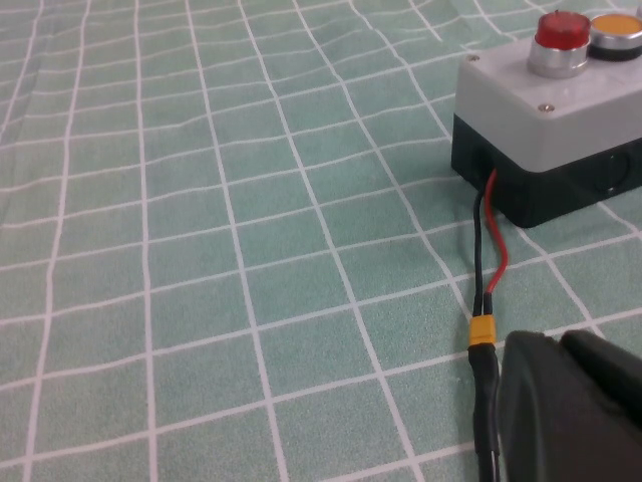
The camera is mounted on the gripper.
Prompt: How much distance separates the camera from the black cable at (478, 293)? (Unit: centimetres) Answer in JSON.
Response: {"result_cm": 27.8}

